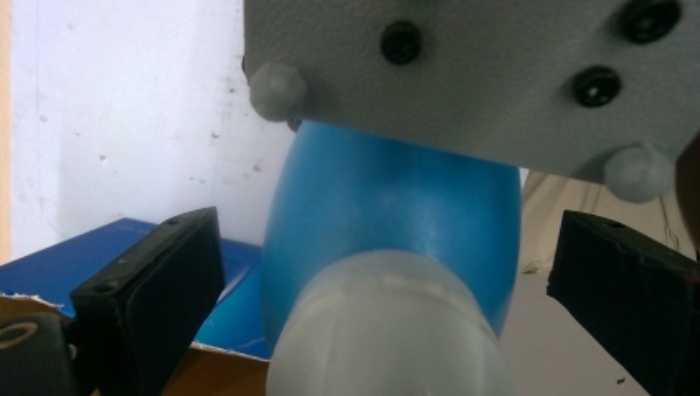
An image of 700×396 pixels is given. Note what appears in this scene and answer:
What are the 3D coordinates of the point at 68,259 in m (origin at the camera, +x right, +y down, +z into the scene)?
(-0.217, 0.047, 0.273)

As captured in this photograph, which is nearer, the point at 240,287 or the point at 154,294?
the point at 154,294

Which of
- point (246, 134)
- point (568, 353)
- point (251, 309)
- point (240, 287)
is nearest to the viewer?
point (251, 309)

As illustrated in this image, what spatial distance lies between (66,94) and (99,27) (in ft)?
0.239

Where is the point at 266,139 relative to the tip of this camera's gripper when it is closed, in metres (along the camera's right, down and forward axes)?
(-0.091, -0.065, 0.233)

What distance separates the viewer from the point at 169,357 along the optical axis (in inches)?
2.85

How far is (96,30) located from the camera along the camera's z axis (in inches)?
12.76

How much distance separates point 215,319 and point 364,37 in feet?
0.731

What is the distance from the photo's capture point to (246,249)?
0.342 m

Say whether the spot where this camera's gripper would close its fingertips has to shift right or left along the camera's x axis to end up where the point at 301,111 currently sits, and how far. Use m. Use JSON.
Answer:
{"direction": "left", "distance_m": 0.019}

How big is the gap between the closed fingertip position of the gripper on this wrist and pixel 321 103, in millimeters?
54

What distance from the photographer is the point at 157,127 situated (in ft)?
1.135

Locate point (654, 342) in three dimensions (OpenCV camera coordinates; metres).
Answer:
(0.057, 0.027, 0.067)

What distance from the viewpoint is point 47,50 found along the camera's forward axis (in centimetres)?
32.9

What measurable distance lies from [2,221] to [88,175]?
0.108 metres

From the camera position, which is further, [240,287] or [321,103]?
[240,287]

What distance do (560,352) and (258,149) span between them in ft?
1.327

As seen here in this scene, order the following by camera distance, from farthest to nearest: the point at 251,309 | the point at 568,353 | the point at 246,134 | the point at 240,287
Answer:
1. the point at 568,353
2. the point at 246,134
3. the point at 240,287
4. the point at 251,309

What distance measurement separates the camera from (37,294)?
9.05 inches

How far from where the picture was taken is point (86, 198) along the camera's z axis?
14.38 inches

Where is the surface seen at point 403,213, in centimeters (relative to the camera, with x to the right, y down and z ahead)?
(1.3, 0.4, 8.5)

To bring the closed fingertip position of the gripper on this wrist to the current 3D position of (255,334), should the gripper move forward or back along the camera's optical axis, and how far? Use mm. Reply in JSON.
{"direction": "forward", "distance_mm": 114}

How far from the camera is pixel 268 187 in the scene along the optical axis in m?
0.360

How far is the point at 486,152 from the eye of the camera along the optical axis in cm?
6.9

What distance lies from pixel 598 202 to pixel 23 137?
0.577m

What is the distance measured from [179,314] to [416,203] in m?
0.060
